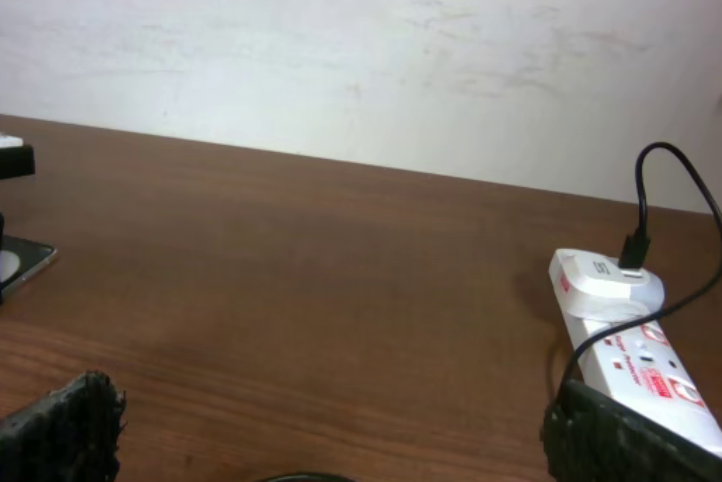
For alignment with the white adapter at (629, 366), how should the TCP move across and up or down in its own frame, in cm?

Right 19.5 centimetres, down 13.7 centimetres

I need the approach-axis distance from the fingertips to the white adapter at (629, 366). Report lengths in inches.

6.6 inches

